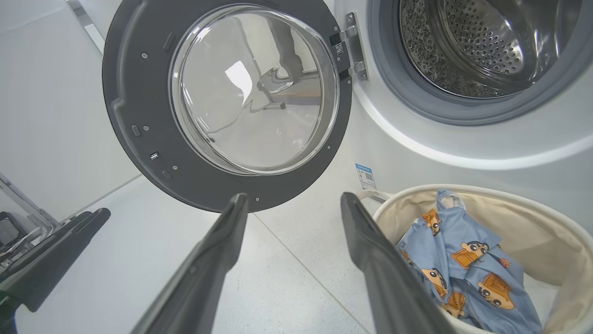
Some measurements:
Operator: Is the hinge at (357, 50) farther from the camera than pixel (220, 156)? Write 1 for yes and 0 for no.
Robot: 1
